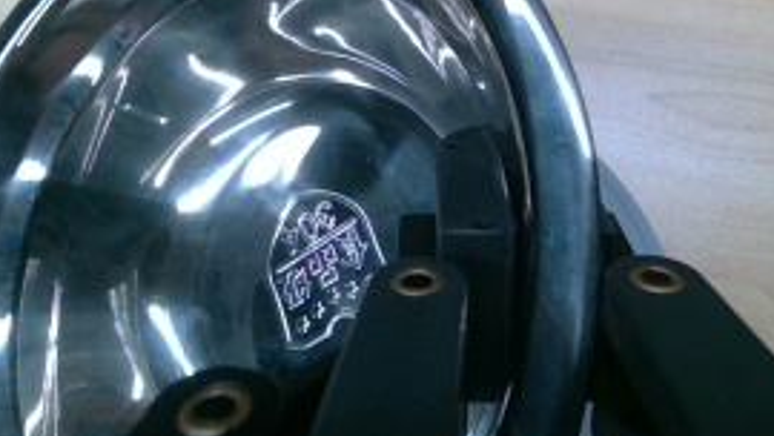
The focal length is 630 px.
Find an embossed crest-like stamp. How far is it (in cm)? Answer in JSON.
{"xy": [328, 256], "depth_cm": 15.7}
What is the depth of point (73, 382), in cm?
15.0
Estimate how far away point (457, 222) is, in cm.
7.9
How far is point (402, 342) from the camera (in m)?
0.061
